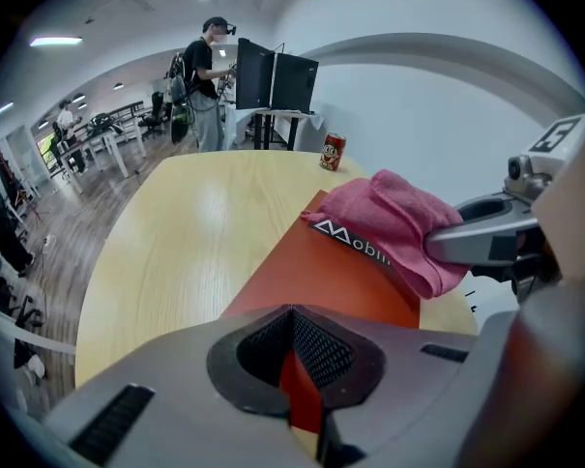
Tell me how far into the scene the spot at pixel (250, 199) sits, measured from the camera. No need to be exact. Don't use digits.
two hundred forty-two millimetres
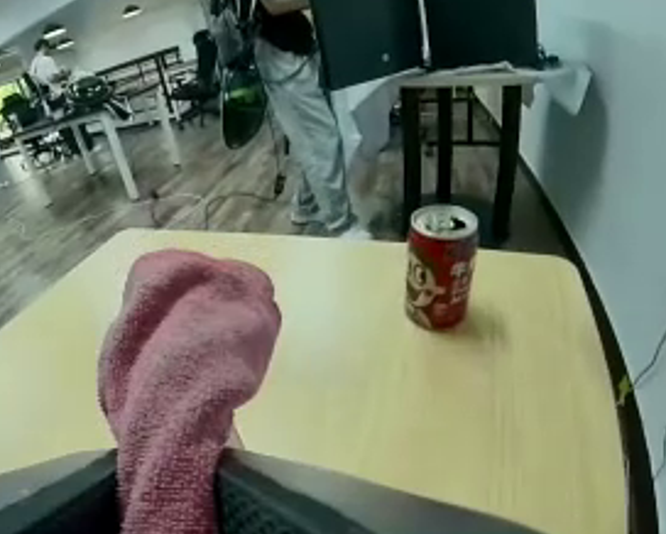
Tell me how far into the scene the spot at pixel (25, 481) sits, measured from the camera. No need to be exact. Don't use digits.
fifty-seven millimetres
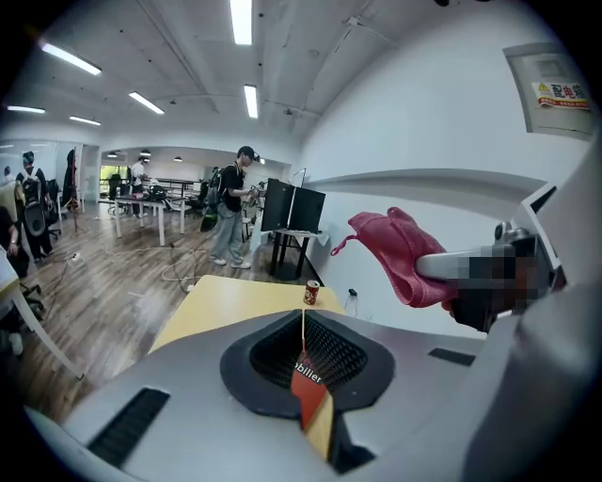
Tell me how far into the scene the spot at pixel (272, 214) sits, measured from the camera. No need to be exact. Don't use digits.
one thousand two hundred sixty-two millimetres
